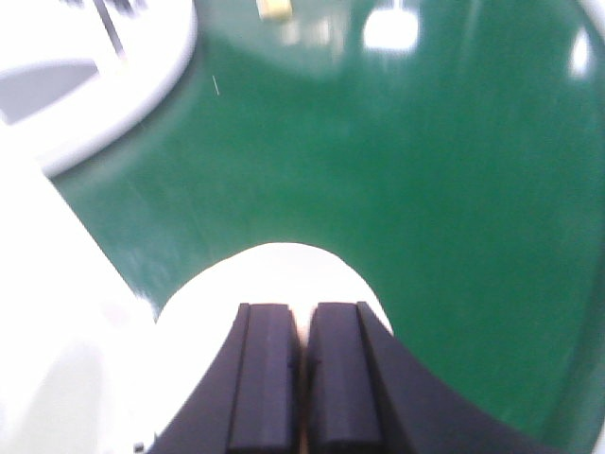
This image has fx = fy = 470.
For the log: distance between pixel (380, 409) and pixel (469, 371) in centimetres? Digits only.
28.0
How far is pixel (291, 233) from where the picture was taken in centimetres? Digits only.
40.8
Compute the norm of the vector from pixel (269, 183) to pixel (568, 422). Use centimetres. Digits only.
29.6
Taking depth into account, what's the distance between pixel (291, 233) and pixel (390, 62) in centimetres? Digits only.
26.5
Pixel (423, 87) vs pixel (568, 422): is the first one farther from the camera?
Yes.
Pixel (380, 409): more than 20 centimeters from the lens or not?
No.
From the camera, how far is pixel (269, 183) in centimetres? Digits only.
44.8
